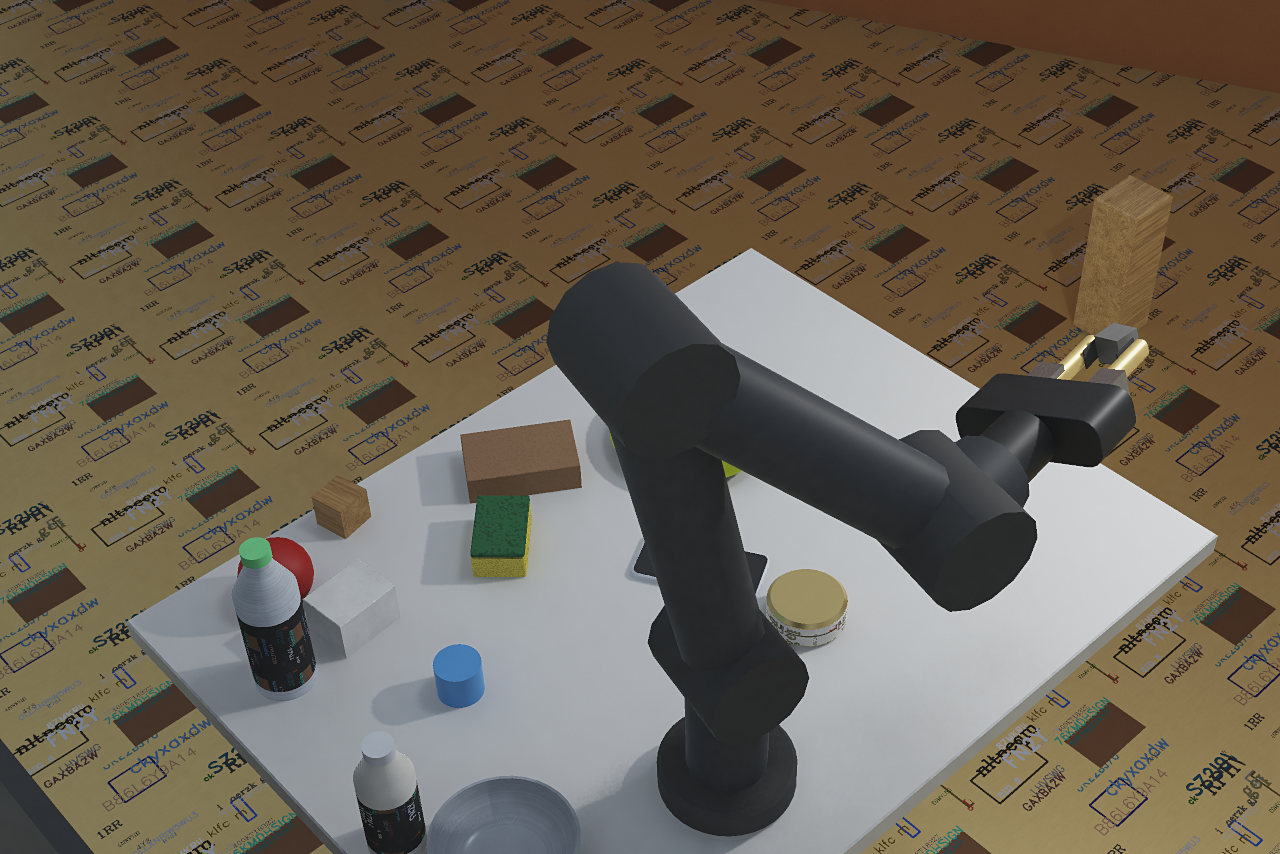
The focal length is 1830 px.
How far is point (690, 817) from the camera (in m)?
1.737
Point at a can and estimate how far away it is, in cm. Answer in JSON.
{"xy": [807, 607], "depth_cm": 190.6}
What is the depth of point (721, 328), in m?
2.297
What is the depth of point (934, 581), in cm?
145.0
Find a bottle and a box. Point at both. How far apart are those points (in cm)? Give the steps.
Bottle: at (389, 798), depth ~ 166.0 cm
Box: at (521, 460), depth ~ 207.9 cm
Gap in the image plane ~ 31.3 cm
Depth gap = 207.9 - 166.0 = 41.9 cm
Total distance = sqrt(gap in the image plane**2 + depth gap**2) = sqrt(31.3**2 + 41.9**2) = 52.3 cm
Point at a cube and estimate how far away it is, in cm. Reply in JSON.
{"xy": [1113, 341], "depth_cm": 166.8}
